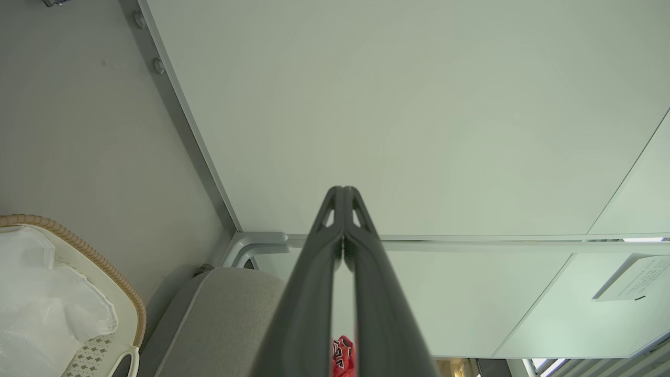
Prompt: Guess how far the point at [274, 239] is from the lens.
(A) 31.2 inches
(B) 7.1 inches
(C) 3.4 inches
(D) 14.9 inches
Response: A

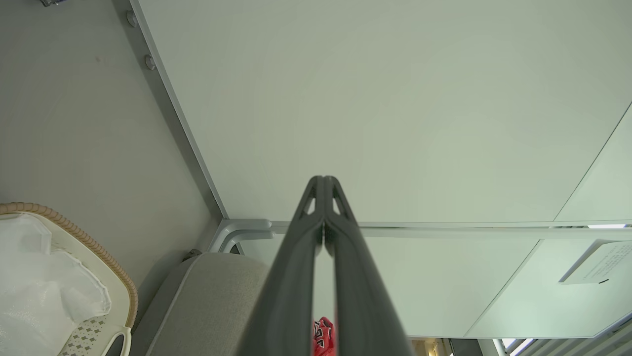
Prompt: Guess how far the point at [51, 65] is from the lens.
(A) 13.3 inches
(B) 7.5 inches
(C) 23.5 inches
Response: A

